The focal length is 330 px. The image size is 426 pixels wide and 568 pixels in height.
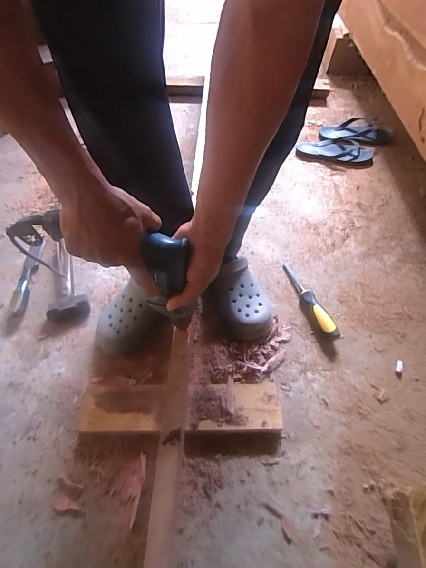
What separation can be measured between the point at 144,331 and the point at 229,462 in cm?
29.6

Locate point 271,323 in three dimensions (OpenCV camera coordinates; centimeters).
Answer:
(13.0, 8.8, 74.0)

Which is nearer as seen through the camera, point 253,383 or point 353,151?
point 253,383

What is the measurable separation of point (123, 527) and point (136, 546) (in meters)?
0.033

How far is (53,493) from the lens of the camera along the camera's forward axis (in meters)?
0.551

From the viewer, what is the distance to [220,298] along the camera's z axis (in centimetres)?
73.1

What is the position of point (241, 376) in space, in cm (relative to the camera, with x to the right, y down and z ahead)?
(5.7, 18.7, 66.9)

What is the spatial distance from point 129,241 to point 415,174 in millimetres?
1091

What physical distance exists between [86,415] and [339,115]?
55.06 inches

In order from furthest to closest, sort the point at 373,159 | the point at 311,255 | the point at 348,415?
the point at 373,159 → the point at 311,255 → the point at 348,415

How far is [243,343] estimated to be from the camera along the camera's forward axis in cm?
68.9

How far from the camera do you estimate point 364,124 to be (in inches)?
48.78

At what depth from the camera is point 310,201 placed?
1010 millimetres

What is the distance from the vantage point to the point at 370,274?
839mm

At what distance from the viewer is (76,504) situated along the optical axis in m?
0.542

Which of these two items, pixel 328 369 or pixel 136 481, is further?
pixel 328 369

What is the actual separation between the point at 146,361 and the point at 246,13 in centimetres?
58.4

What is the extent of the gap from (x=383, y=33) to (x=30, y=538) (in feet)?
5.493

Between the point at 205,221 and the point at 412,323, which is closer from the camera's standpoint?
the point at 205,221

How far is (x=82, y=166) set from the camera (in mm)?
327

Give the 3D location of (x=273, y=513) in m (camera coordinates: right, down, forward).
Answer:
(0.099, 0.379, 0.547)

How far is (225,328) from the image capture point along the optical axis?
71.2cm

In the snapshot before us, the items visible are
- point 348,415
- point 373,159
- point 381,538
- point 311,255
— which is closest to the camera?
point 381,538
